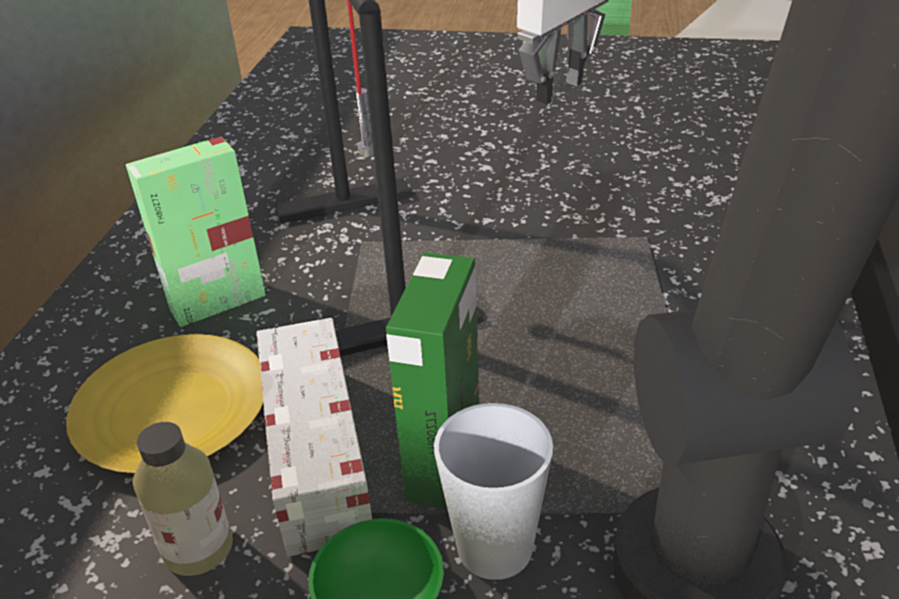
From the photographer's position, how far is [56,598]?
0.638 metres

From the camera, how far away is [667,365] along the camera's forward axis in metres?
0.485

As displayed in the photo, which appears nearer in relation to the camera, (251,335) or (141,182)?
(141,182)

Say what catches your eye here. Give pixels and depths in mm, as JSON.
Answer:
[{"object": "box", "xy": [433, 365], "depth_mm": 592}, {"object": "bottle", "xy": [181, 501], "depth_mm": 601}]

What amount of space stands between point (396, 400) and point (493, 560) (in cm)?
13.2

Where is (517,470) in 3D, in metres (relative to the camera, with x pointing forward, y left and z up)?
(0.641, -0.050, -0.126)

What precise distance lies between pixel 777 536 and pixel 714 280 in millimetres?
263

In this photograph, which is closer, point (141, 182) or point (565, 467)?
point (565, 467)

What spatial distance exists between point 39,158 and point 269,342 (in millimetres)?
527

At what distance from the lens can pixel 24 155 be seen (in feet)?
3.453

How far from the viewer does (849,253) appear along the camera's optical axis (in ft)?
1.266

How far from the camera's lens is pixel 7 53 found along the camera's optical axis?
1009 millimetres

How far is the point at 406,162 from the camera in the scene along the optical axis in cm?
113.4

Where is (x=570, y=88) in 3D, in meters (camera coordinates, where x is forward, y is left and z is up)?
(1.292, -0.180, 0.313)

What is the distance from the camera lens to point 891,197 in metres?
0.367

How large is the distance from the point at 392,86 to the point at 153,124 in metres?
0.373

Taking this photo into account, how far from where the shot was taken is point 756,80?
1.286 metres

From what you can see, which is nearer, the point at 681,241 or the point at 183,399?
the point at 183,399
